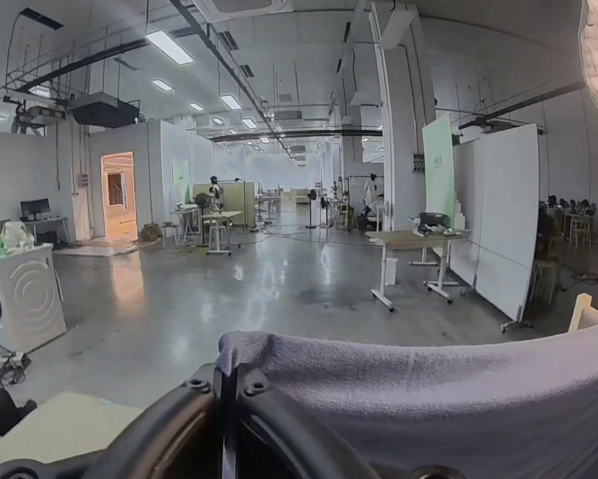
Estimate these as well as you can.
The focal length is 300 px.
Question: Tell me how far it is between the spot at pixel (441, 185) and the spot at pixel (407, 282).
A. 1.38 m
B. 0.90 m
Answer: A

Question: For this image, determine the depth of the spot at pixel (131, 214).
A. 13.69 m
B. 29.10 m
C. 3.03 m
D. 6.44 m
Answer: D

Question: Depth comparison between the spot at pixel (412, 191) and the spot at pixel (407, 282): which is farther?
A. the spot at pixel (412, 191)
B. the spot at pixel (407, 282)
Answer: A

